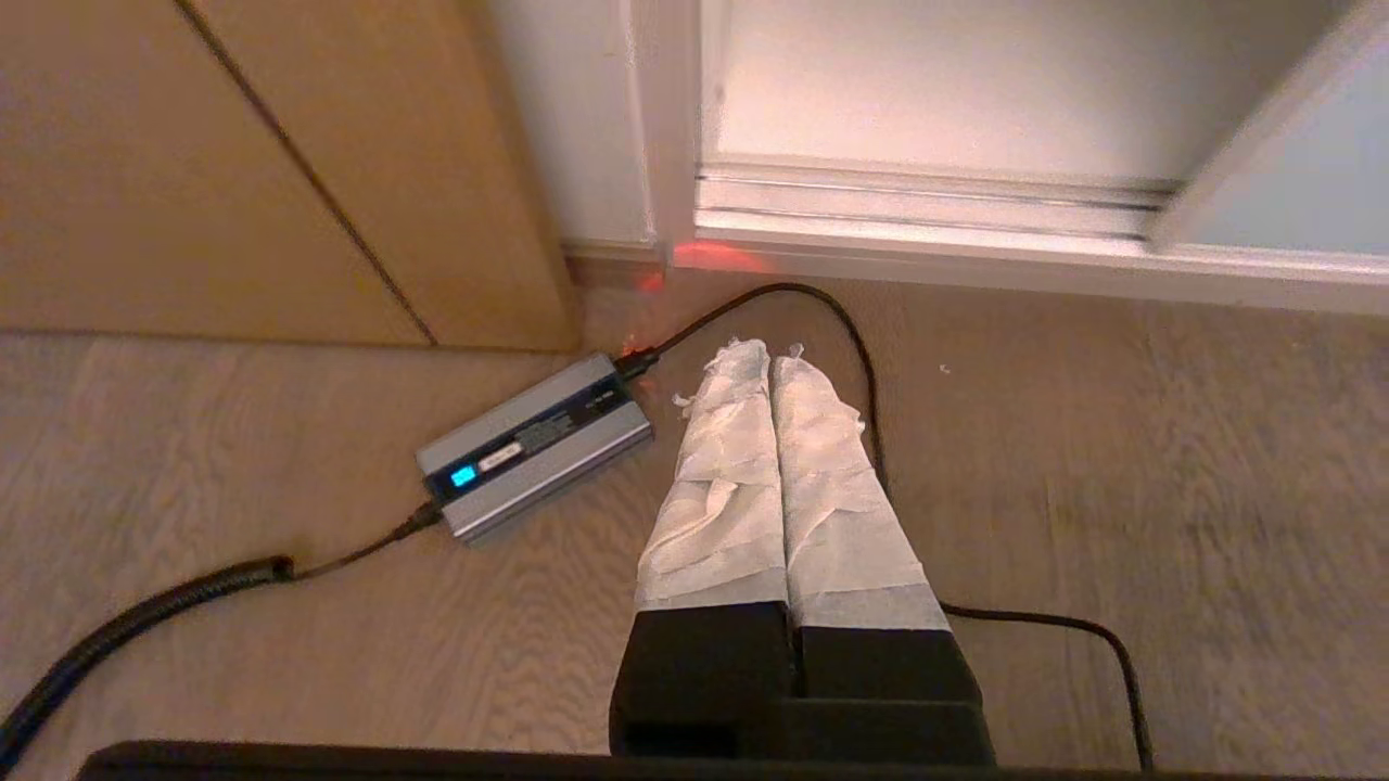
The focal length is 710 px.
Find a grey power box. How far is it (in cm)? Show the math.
Pixel: (499, 464)
Endpoints: (435, 500), (628, 392)
Apparent size = √((628 - 435)² + (500 - 392)²) = 221 px
True size ≈ 21.3 cm
Depth = focal length × true size / apparent size = 710 × 21.3 / 221 = 68.4 cm
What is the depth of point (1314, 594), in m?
0.694
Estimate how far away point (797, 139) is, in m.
0.823
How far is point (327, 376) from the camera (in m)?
0.795
